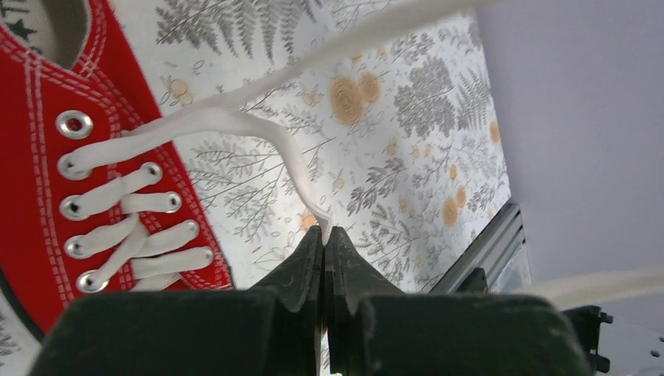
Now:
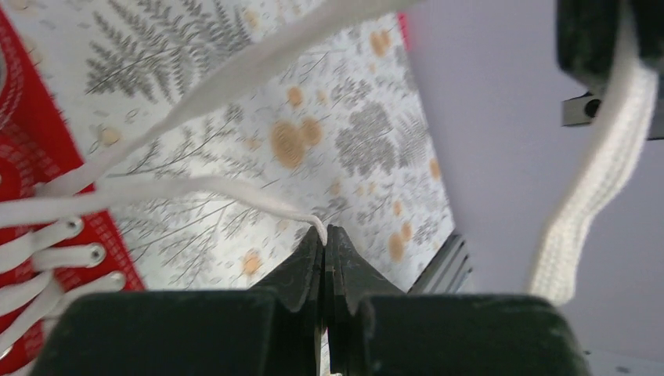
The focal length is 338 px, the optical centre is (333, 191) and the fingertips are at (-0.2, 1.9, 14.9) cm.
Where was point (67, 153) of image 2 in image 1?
[145, 103]
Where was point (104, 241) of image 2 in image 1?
[180, 190]
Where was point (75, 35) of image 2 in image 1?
out of view
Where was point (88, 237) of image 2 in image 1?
[166, 185]
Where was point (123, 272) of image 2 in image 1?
[196, 221]
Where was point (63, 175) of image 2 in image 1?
[143, 125]
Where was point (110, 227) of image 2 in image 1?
[184, 177]
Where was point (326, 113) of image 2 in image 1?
[385, 69]
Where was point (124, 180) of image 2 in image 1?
[192, 133]
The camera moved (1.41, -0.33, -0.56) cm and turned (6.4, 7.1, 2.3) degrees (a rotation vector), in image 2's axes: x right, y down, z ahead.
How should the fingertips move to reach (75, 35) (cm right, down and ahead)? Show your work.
In image 1: out of view, so can't triangulate
Depth ≈ 20.0 cm
Right of the camera ≈ -15.5 cm
Down from the camera ≈ -9.4 cm
From the fingertips = (right, down, depth) - fingertips = (-15.5, -9.4, 20.0) - (-0.2, 1.9, 14.9) = (-15.3, -11.3, 5.1) cm
Between the fingers? no
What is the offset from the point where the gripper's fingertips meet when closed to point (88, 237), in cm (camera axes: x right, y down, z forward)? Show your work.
In image 1: (166, 185)
Lens distortion: small, but the parallax is too slight for a reliable depth
Depth ≈ 14.7 cm
Right of the camera = (x - centre x) · depth / focal length = (88 - 333) · 14.7 / 338 = -10.7 cm
Down from the camera = (y - centre y) · depth / focal length = (237 - 191) · 14.7 / 338 = 2.0 cm
From the fingertips = (right, down, depth) - fingertips = (-10.7, 2.0, 14.7) - (-0.2, 1.9, 14.9) = (-10.5, 0.1, -0.2) cm
Between the fingers? no
